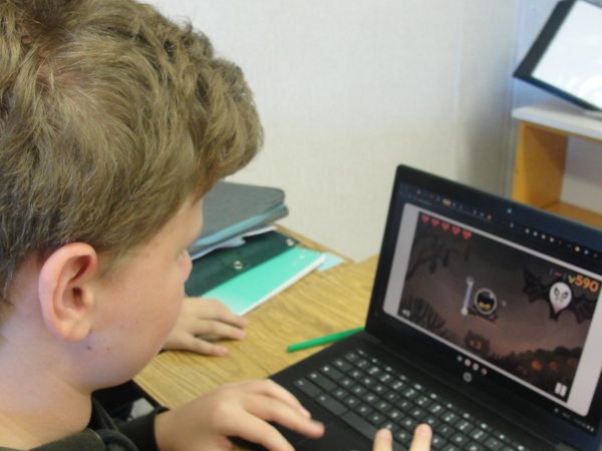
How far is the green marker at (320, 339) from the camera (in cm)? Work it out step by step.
Edges: (286, 350), (362, 330)
Real size across the line of sight ≈ 10.8 cm
Size in pixels = sqrt((362 - 286)^2 + (350 - 330)^2) = 79 px
Focal length ≈ 670 px
Depth = focal length * real size / size in pixels = 670 * 10.8 / 79 = 91.6 cm
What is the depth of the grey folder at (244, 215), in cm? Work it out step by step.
Edges: (189, 250), (285, 206)
Real size across the line of sight ≈ 18.7 cm
Size in pixels = sqrt((285 - 189)^2 + (250 - 206)^2) = 106 px
Depth = focal length * real size / size in pixels = 670 * 18.7 / 106 = 118.2 cm
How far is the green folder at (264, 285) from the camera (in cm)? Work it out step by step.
Edges: (224, 305), (320, 252)
Real size across the line of sight ≈ 17.8 cm
Size in pixels = sqrt((320 - 224)^2 + (305 - 252)^2) = 110 px
Depth = focal length * real size / size in pixels = 670 * 17.8 / 110 = 108.4 cm
